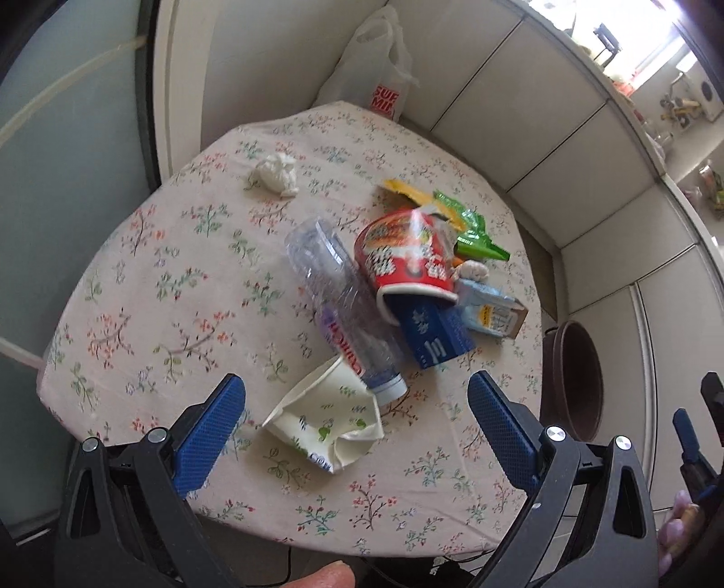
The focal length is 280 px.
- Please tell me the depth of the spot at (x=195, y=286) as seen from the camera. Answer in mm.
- Maybe 232mm.
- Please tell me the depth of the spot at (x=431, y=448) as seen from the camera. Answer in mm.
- Maybe 261mm.
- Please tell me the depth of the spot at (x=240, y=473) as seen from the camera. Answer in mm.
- Maybe 186mm.
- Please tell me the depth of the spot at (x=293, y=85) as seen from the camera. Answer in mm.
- Maybe 582mm.
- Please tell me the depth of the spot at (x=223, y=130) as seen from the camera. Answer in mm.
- Maybe 472mm.
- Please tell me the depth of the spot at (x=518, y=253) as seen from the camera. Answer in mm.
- Maybe 484mm.
